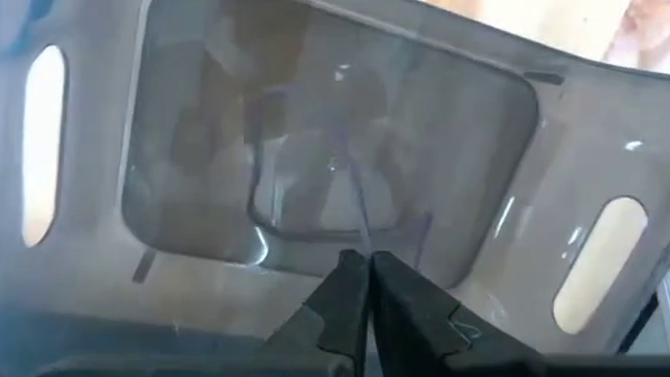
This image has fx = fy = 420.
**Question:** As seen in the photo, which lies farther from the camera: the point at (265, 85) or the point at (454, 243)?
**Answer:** The point at (454, 243).

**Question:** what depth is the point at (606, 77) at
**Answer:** ~0.202 meters.

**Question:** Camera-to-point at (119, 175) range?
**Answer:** ~0.181 meters.

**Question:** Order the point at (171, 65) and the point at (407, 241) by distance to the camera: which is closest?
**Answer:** The point at (171, 65).

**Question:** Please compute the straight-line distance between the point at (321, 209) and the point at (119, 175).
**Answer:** ~0.091 meters.

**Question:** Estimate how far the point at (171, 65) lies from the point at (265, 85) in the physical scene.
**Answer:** ~0.038 meters.

